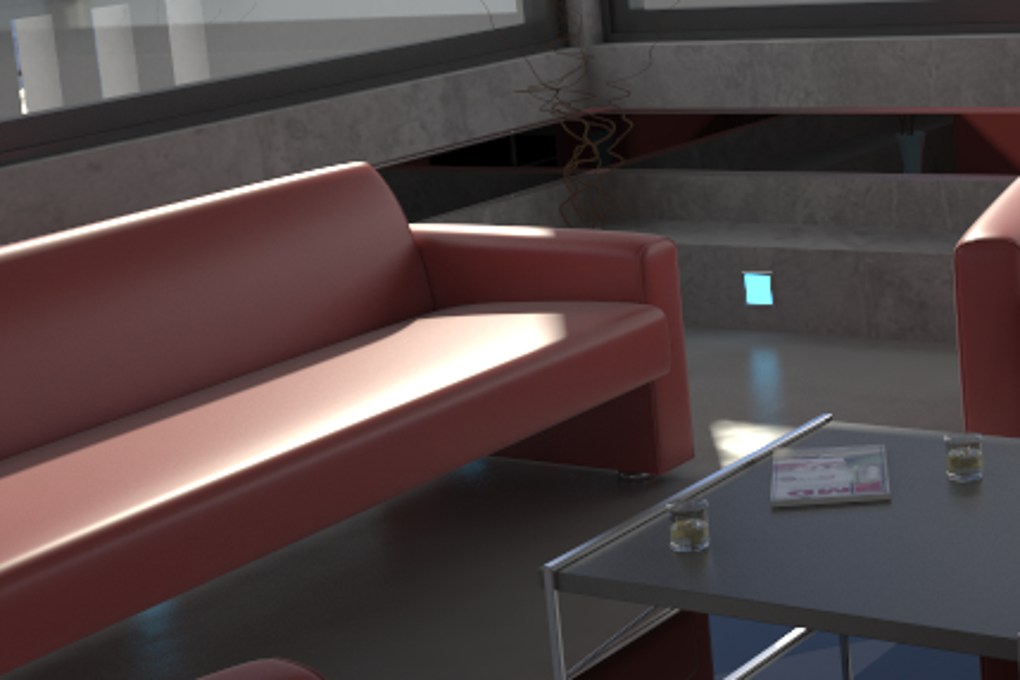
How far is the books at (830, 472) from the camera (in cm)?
418.3
